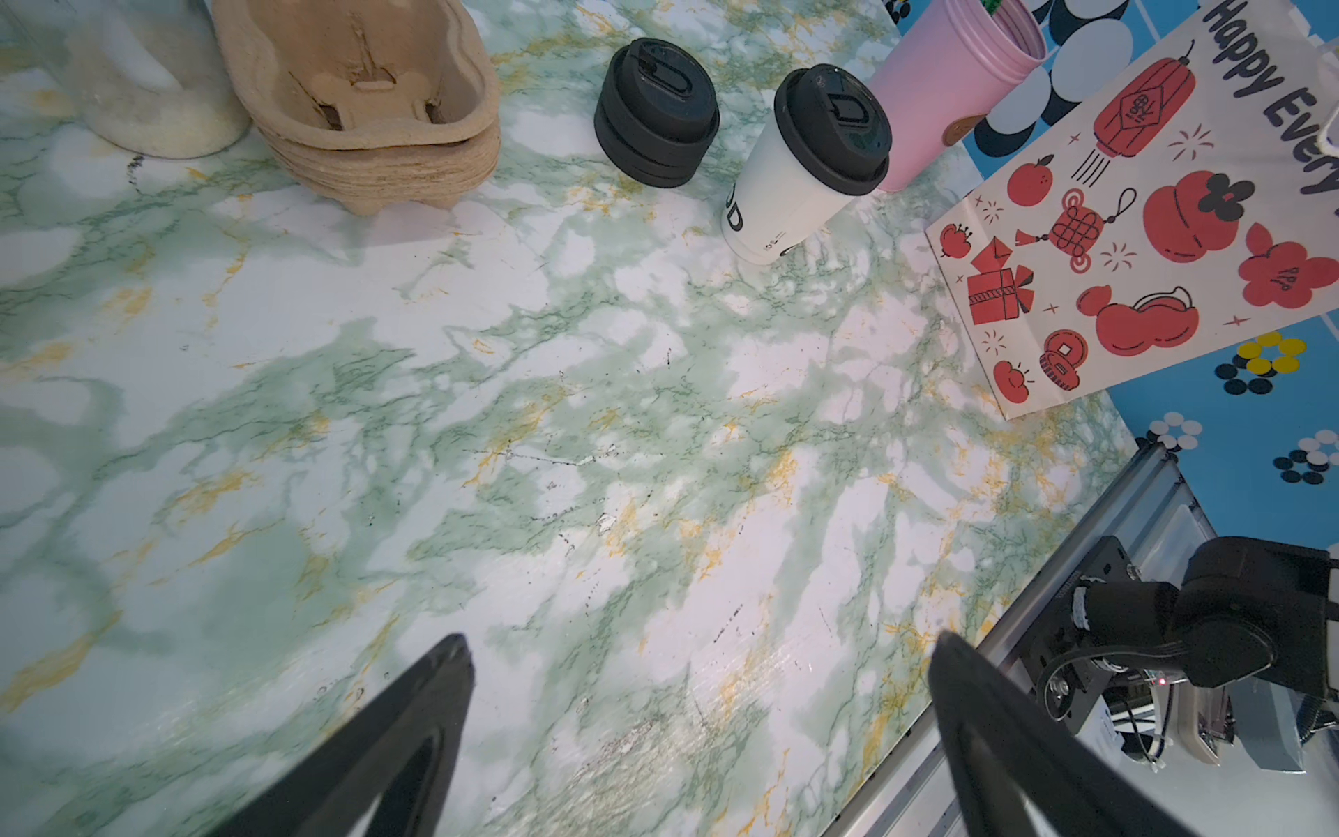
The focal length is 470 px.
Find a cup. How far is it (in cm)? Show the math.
Location: (816, 164)
Edge pixels: (754, 146), (860, 195)
Apparent span = sqrt((860 - 754)^2 + (195 - 146)^2) = 117 px
Real span: about 7.7 cm
Depth = focal length * real span / apparent span = 470 * 7.7 / 117 = 30.9 cm
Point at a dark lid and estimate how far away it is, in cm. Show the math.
Location: (830, 114)
Edge pixels: (786, 78), (884, 176)
Apparent span = sqrt((884 - 786)^2 + (176 - 78)^2) = 139 px
Real span: about 8.7 cm
Depth = focal length * real span / apparent span = 470 * 8.7 / 139 = 29.4 cm
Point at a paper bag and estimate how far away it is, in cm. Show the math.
Location: (1146, 242)
Edge pixels: (1109, 84), (1204, 352)
Apparent span = sqrt((1204 - 1109)^2 + (352 - 84)^2) = 284 px
Real span: about 20.4 cm
Depth = focal length * real span / apparent span = 470 * 20.4 / 284 = 33.8 cm
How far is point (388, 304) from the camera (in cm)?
26.1
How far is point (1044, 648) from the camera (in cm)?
37.9
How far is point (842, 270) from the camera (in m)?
0.436
